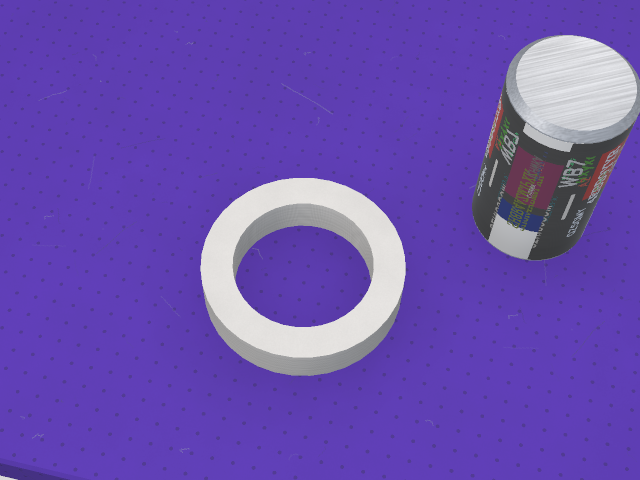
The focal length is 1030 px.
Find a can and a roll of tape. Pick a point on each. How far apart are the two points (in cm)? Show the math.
Can: at (553, 144), depth: about 48.9 cm
Roll of tape: at (302, 211), depth: about 58.2 cm
Offset in the image plane: about 12.4 cm
Depth offset = 58.2 - 48.9 = 9.3 cm
Straight-line distance = sqrt(offset in the image plane^2 + depth offset^2) = sqrt(12.4^2 + 9.3^2) = 15.5 cm
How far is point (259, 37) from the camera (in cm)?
66.6
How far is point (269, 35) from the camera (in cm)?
66.7
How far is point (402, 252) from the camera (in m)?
0.560
